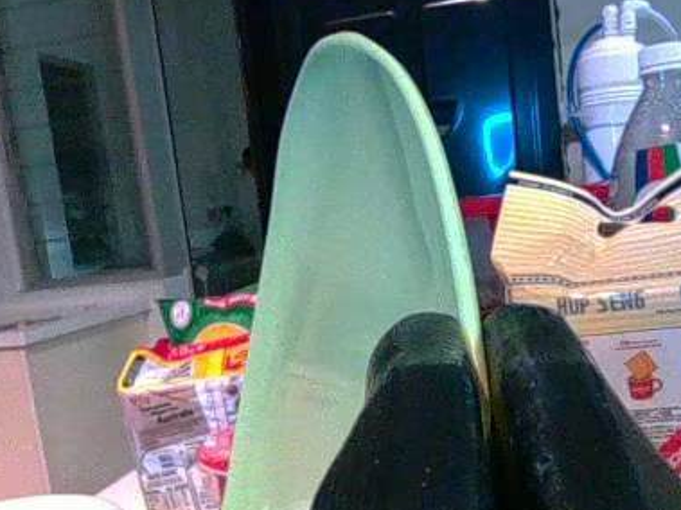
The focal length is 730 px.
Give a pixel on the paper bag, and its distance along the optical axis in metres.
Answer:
(676, 313), 0.338 metres

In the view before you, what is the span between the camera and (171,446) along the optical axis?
1.739ft

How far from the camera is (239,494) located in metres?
0.26

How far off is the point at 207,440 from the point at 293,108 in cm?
37.9

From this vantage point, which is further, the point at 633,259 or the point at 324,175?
the point at 633,259

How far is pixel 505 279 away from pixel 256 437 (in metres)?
0.19

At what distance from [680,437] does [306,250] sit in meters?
0.25

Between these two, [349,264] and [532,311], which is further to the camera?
[349,264]

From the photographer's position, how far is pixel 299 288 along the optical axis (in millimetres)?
218

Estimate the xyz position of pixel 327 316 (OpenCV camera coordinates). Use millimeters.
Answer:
(-3, 18, 203)

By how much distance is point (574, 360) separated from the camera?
7.3 centimetres

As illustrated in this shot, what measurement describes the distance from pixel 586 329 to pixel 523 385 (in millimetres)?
308

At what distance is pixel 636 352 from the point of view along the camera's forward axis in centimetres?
34.9

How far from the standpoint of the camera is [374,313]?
0.584 ft

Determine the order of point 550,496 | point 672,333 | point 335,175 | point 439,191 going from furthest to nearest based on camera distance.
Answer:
point 672,333
point 335,175
point 439,191
point 550,496

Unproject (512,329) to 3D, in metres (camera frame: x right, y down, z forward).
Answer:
(0.020, 0.009, 0.082)

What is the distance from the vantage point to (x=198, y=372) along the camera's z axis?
1.781 feet

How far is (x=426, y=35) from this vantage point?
2.087ft
